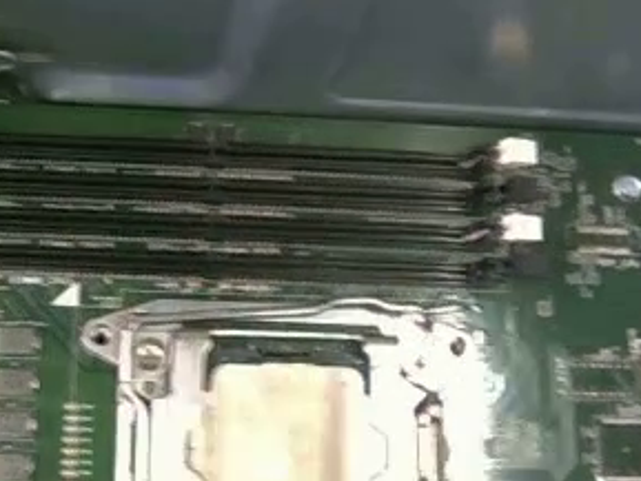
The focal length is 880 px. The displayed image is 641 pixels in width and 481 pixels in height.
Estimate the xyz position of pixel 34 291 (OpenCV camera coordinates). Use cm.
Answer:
(-7.5, 1.3, 22.2)

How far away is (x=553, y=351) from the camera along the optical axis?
0.251m

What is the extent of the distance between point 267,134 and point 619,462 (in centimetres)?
13.0

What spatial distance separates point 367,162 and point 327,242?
0.025m

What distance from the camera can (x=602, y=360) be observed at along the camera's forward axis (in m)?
0.254

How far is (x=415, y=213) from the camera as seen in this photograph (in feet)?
0.815

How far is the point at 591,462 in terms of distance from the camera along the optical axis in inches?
9.72

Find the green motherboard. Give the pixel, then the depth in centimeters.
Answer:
(624, 439), 25.1 centimeters

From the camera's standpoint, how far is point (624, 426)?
0.251 m

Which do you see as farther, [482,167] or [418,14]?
[482,167]

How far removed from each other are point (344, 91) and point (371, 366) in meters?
0.073

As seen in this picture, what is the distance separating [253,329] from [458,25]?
89mm

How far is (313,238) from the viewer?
0.241 m

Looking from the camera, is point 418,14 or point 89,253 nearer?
point 418,14

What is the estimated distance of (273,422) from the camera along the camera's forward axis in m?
0.221

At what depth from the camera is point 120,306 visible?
0.226 meters

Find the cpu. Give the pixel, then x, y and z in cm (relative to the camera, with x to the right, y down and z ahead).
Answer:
(282, 448), at (-1.0, 5.2, 22.0)

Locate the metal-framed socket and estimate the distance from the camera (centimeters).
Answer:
(140, 462), 21.4 centimeters

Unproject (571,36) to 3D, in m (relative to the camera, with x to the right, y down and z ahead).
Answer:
(0.057, -0.047, 0.214)

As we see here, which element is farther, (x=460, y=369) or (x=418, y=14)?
(x=460, y=369)
